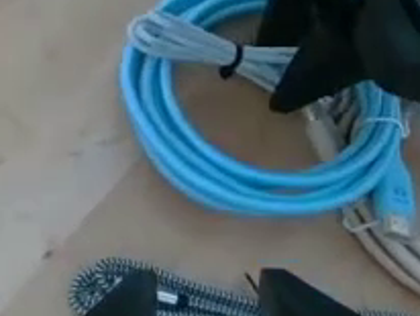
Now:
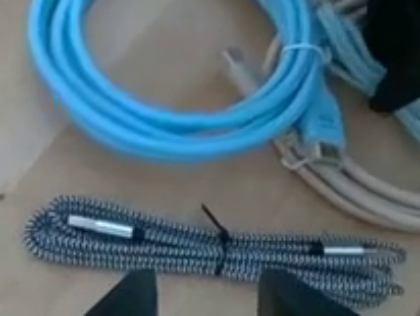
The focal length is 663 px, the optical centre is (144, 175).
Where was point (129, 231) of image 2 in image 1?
[173, 297]
